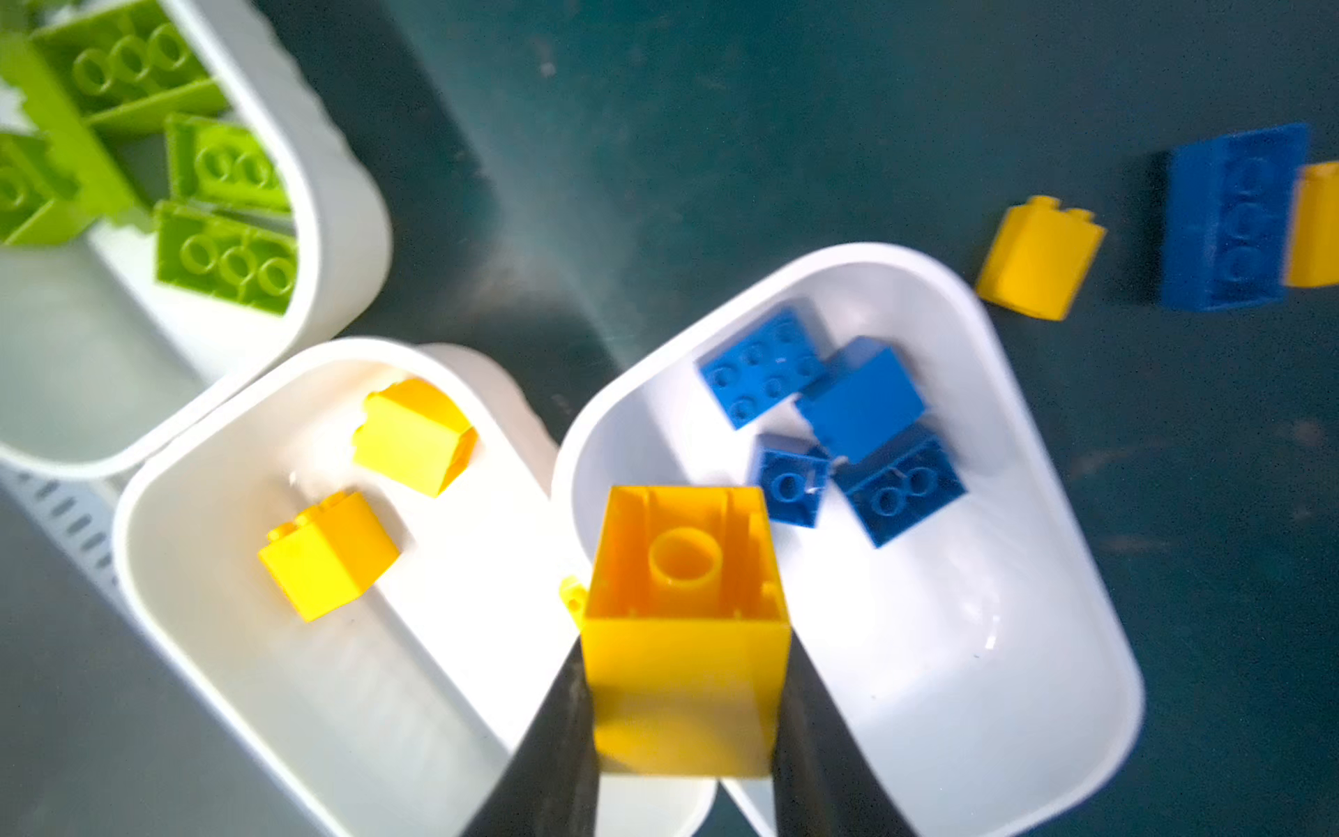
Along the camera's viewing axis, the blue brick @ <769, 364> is 20.1 centimeters out.
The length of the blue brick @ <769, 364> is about 4.6 centimeters.
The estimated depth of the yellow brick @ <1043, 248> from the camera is 19.6 centimeters.
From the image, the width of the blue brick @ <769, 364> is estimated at 3.1 centimeters.
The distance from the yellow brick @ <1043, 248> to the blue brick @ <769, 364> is 12.2 centimeters.
